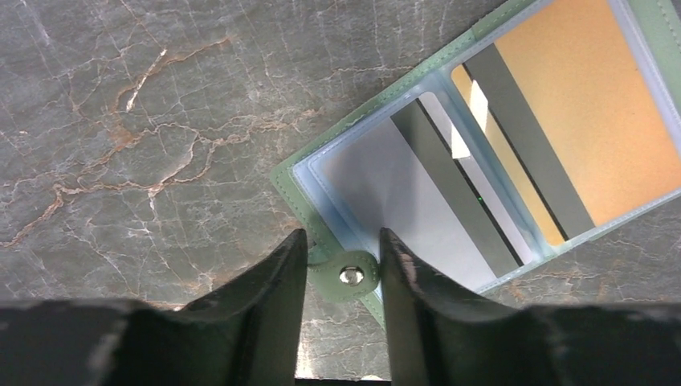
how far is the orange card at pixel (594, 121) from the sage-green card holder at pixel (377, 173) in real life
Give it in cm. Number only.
8.3
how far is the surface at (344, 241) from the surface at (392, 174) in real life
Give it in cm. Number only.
3.6
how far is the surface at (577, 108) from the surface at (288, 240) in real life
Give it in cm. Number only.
11.7
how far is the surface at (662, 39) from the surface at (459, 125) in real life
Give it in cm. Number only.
7.5
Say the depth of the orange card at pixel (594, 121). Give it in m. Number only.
0.128
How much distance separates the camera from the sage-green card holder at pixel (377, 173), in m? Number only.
0.142
